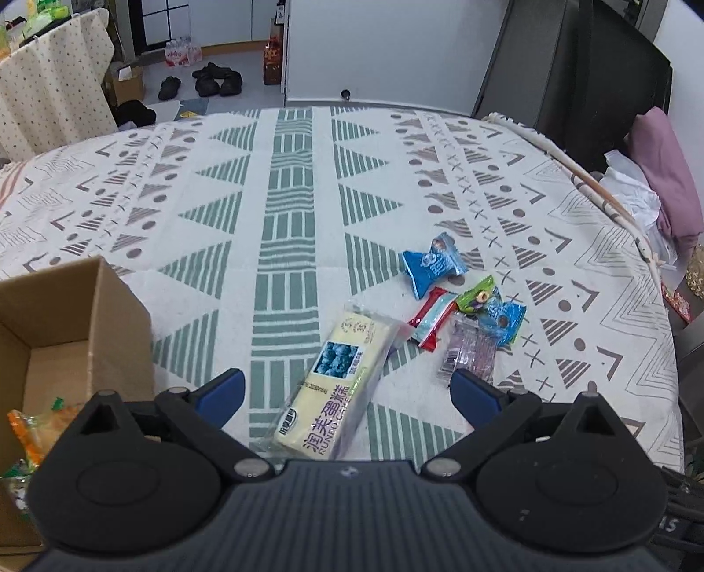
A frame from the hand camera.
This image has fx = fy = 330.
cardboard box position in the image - (84,326)
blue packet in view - yes
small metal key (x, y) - can't see any small metal key
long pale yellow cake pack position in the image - (337,381)
